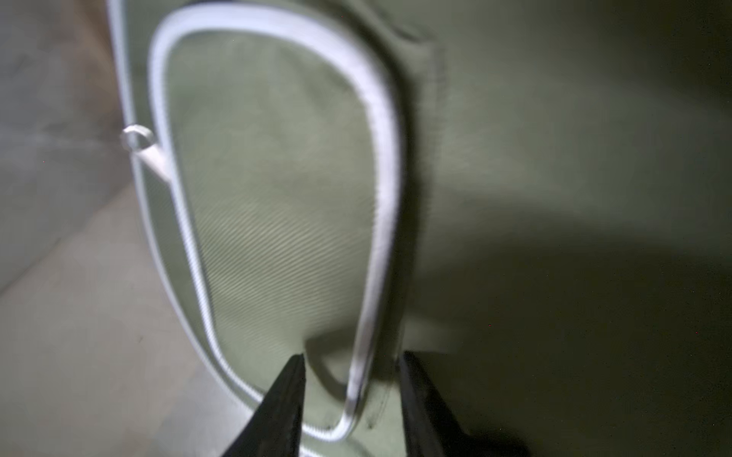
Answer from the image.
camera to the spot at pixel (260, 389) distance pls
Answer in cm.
13.1cm, roughly.
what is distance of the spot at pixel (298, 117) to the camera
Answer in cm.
Approximately 7.1cm.
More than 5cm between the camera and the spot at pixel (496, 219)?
Yes
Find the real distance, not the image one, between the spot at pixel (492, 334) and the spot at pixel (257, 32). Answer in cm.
Estimated: 11.0cm.
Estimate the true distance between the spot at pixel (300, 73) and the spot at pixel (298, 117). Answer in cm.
Roughly 1.0cm.
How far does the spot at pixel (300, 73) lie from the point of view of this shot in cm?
Estimated at 6.6cm.
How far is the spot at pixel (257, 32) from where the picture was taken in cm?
I'd say 6.5cm.
